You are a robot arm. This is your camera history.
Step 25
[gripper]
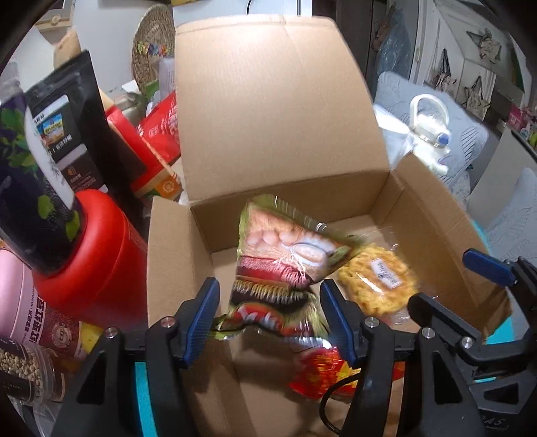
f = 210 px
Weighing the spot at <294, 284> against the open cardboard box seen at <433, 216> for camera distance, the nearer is the spot at <294, 284>.
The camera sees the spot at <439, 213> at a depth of 156 mm.
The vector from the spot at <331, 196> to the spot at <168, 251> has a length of 174 mm.
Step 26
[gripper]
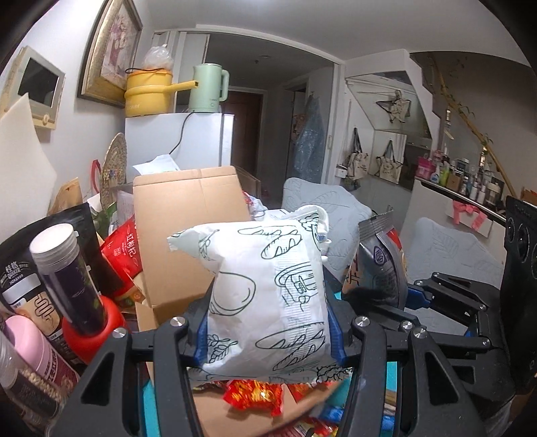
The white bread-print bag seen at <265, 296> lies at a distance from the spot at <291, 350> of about 27 mm.
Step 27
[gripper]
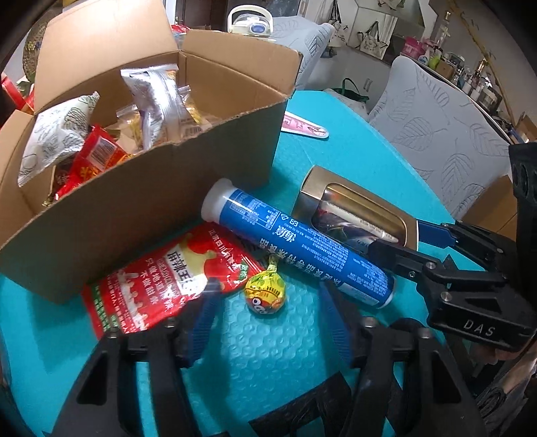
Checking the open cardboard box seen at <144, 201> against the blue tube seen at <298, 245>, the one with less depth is the open cardboard box.
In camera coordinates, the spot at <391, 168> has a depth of 238 mm.
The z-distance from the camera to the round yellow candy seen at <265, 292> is 113 mm.
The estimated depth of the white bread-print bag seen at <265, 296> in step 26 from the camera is 82 mm.
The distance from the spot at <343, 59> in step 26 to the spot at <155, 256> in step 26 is 2140 mm.
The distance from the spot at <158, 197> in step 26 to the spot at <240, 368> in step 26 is 351 mm.
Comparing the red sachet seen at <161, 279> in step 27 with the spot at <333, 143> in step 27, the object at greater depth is the spot at <333, 143> in step 27.
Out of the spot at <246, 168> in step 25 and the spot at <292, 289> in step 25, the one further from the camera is the spot at <246, 168> in step 25.
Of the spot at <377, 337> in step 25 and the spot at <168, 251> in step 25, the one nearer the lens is the spot at <377, 337> in step 25.
